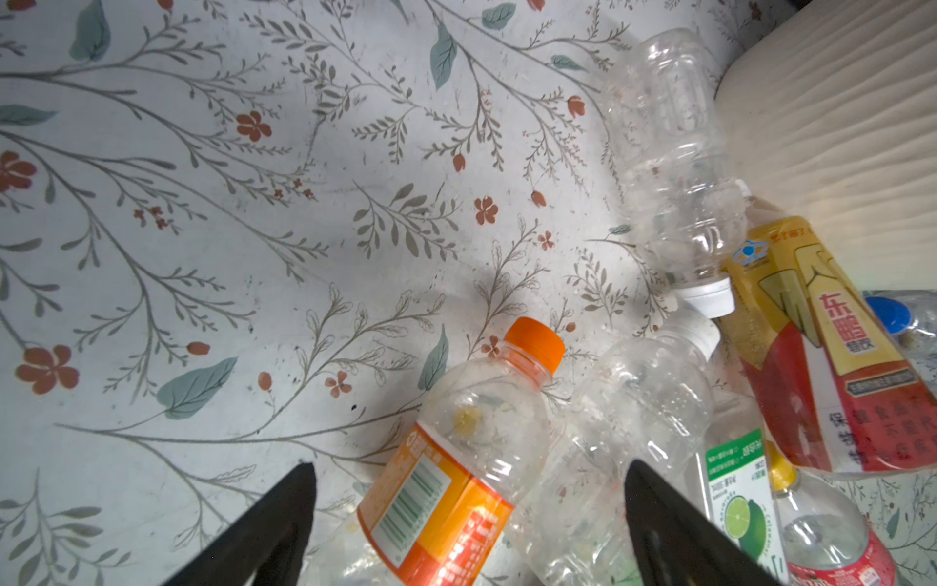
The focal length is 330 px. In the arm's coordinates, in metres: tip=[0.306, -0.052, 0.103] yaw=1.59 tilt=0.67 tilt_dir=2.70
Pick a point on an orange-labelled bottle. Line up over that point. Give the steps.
Orange-labelled bottle: pixel (457, 456)
Spot straight below the gripper: (427, 437)
Gap right in the picture ≈ 0.010 m
Gap up in the picture ≈ -0.006 m
Picture right, in the arm's axes = (cos(yaw), sin(yaw)) = (cos(1.59), sin(1.59)) = (-0.019, 1.000)
Picture up, in the arm's axes = (-sin(yaw), cos(yaw)) = (-1.000, -0.019)
Move = gap right × picture right + gap up × picture up = 0.010 × (-0.019, 1.000) + (-0.006) × (-1.000, -0.019) = (0.006, 0.010) m
New position = tip + move = (0.306, -0.052) + (0.006, 0.010) = (0.312, -0.042) m
Distance to move = √(0.006² + 0.010²) = 0.012 m
Lined up before the move (within 0.02 m)? 0.012 < 0.02, so yes
